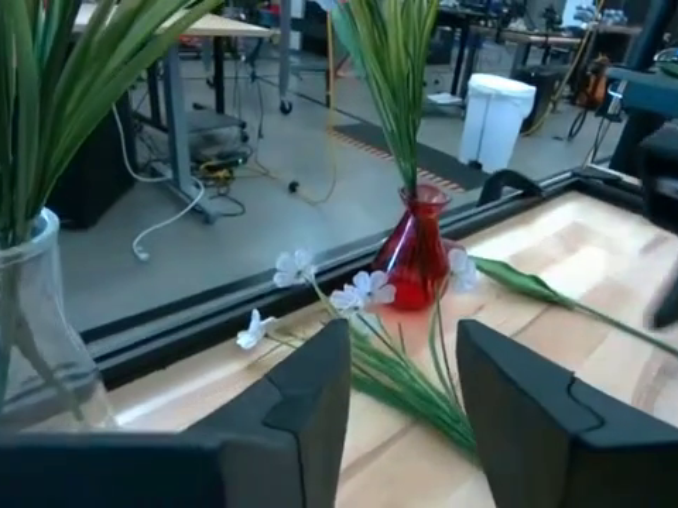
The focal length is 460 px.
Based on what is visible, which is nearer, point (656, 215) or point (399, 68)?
point (656, 215)

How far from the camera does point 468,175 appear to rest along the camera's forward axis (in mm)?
3232

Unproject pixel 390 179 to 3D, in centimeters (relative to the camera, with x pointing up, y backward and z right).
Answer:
(48.6, -298.9, 34.1)

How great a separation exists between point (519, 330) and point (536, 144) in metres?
4.134

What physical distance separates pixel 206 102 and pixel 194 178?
4.093ft

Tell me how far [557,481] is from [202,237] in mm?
2163

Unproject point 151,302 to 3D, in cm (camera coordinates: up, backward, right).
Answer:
(-17.6, -169.0, -67.5)

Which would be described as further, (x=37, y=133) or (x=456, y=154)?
(x=456, y=154)

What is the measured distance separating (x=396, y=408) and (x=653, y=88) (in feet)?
3.098

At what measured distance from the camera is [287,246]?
2137 millimetres

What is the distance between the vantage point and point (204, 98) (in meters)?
3.652

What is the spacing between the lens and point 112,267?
6.093ft

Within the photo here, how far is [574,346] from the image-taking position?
1.216 feet

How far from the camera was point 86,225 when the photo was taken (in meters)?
2.063

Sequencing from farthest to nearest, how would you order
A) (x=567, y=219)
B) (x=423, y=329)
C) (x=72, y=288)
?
(x=72, y=288) → (x=567, y=219) → (x=423, y=329)

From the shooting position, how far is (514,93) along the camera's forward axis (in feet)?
9.836

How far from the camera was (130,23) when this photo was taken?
5.76 inches
